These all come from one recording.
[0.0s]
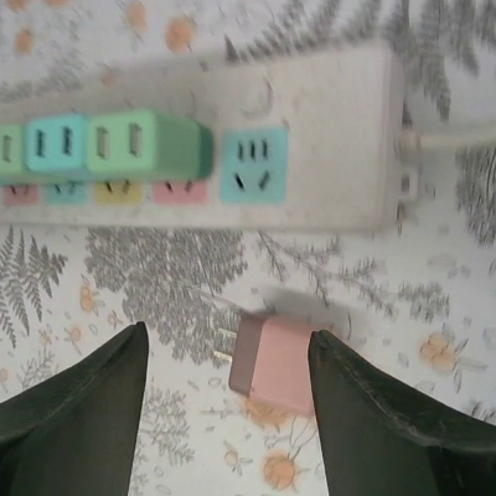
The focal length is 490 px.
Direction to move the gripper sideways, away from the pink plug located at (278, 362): left.
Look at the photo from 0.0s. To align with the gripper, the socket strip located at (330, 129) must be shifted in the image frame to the left.
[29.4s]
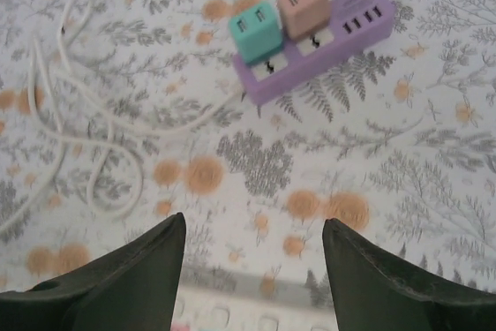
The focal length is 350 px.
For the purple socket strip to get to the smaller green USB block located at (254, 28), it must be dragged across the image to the left.
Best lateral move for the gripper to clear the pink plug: left.
